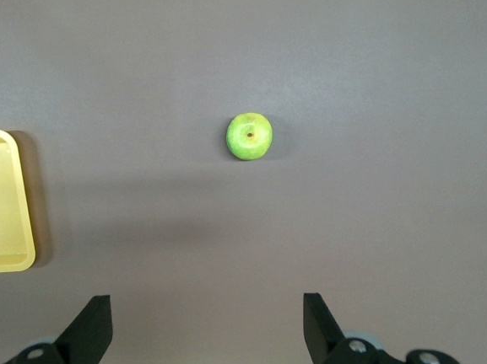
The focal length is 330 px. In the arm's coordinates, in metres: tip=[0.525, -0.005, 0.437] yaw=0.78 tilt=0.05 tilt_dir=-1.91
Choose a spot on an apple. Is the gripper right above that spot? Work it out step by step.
Apple: at (248, 136)
Going straight down, the gripper lands at: (231, 181)
Error right in the image ≈ 0.031 m
Error up in the image ≈ 0.082 m
Image right, in the arm's axes = (cos(yaw), sin(yaw)) = (cos(0.78), sin(0.78)) = (0.711, 0.703)
Image up, in the arm's axes = (-sin(yaw), cos(yaw)) = (-0.703, 0.711)
Move = error right × image right + error up × image up = 0.031 × (0.711, 0.703) + 0.082 × (-0.703, 0.711) = (-0.036, 0.080) m
New position = tip + move = (0.525, -0.005) + (-0.036, 0.080) = (0.489, 0.075) m
Length of the move = √((-0.036)² + 0.080²) = 0.088 m
Lined up (within 0.02 m)? 0.088 ≥ 0.02, so no
